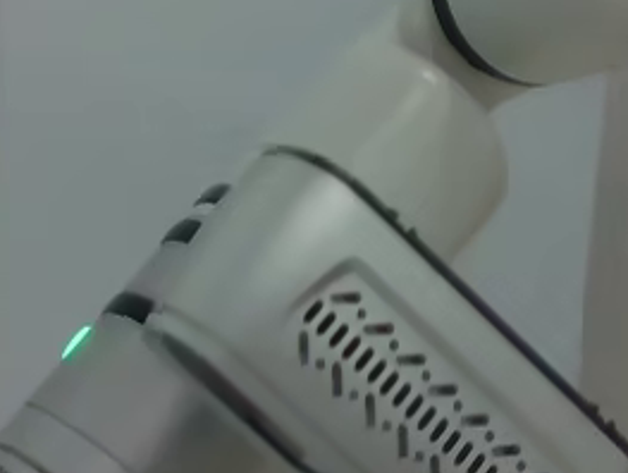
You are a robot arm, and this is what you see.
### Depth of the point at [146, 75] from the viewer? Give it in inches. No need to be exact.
35 inches

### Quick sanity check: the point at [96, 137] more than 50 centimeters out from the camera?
yes

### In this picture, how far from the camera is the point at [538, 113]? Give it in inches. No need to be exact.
34 inches

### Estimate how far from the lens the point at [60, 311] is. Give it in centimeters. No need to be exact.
92 centimeters

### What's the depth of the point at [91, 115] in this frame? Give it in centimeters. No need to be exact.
90 centimeters

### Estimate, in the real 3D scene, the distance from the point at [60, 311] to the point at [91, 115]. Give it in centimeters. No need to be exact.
13 centimeters

